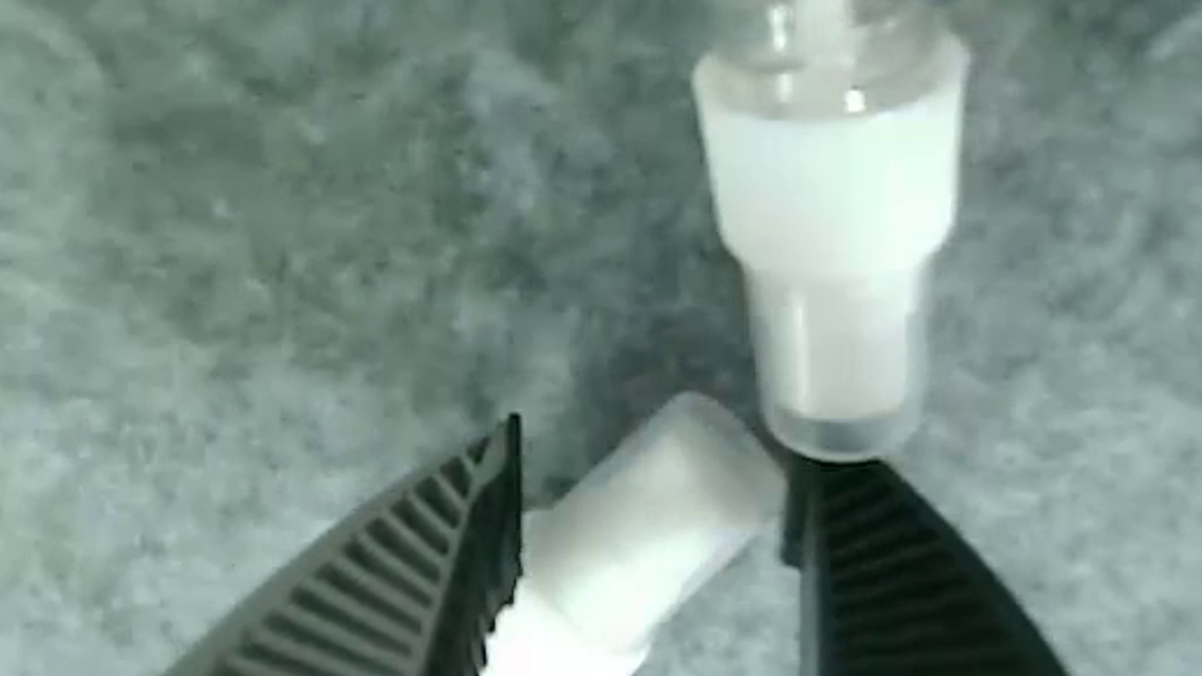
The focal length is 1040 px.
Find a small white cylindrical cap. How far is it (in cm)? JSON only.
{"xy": [612, 584], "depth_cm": 13.2}
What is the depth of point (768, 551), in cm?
14.1
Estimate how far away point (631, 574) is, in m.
0.132
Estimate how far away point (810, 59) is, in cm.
9.4
